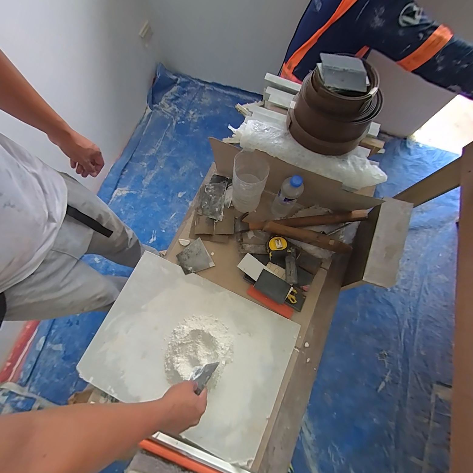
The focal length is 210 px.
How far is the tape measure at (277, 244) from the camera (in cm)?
68.0
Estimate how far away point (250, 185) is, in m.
0.605
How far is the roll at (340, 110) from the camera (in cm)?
51.3
